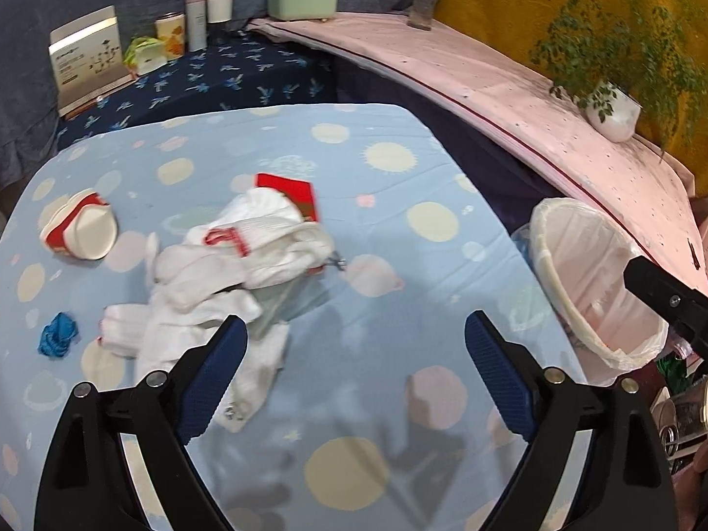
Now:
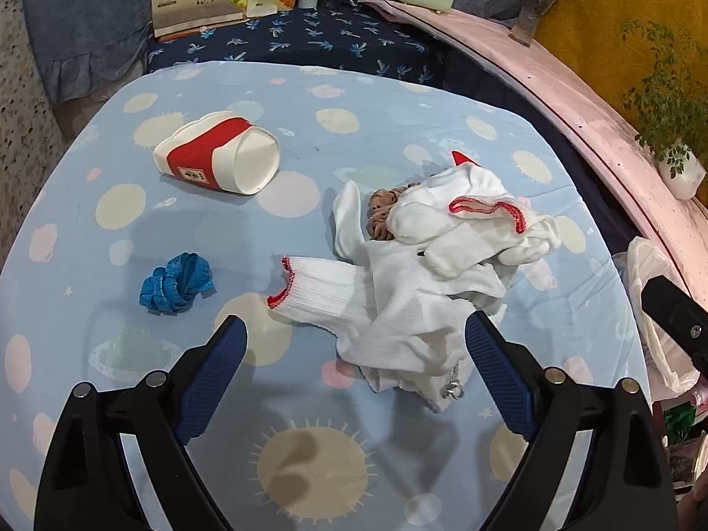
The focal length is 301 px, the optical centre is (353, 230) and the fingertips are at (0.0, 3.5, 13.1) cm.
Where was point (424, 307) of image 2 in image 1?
[173, 338]
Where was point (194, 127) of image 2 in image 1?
[63, 211]
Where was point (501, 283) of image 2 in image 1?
[253, 306]
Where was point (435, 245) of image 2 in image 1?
[173, 283]
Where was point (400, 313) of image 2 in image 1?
[150, 345]
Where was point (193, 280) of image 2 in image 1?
[63, 332]
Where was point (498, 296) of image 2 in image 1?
[244, 321]
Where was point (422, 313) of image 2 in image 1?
[171, 343]
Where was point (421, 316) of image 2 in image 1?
[169, 346]
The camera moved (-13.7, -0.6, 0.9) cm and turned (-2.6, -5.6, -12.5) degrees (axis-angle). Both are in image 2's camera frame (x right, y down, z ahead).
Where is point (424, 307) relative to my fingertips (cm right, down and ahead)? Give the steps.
Same point in image 1: (173, 338)
Lens distortion: too large to triangulate
Estimated depth ≈ 14.1 cm
Right of the camera ≈ 3.5 cm
Down from the camera ≈ 3.8 cm
Offset = (right, down, depth) - fingertips = (3.5, 3.8, 14.1) - (0.0, 3.5, 13.1) = (3.5, 0.3, 1.0) cm
Between the fingers? maybe
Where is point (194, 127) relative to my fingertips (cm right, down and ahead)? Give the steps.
Same point in image 1: (63, 211)
Lens distortion: too large to triangulate
Estimated depth ≈ 22.1 cm
Right of the camera ≈ -13.7 cm
Down from the camera ≈ -8.8 cm
Offset = (right, down, depth) - fingertips = (-13.7, -8.8, 22.1) - (0.0, 3.5, 13.1) = (-13.7, -12.3, 9.0) cm
Between the fingers? no
